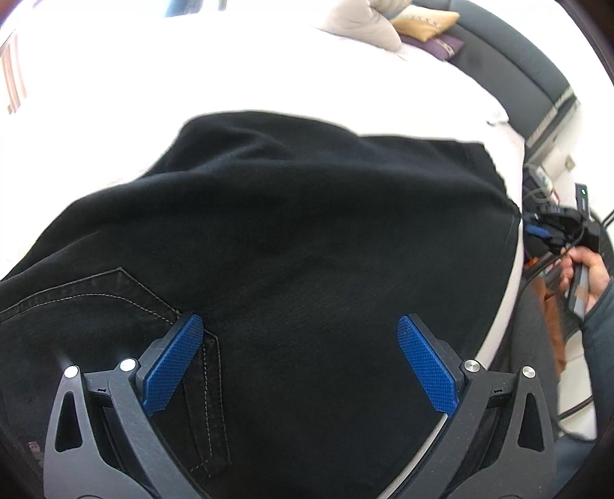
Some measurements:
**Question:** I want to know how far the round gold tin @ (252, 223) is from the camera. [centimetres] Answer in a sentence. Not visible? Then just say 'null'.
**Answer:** null

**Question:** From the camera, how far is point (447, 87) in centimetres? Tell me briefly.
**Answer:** Close to 78.8 centimetres.

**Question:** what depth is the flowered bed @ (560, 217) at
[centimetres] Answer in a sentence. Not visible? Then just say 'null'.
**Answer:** null

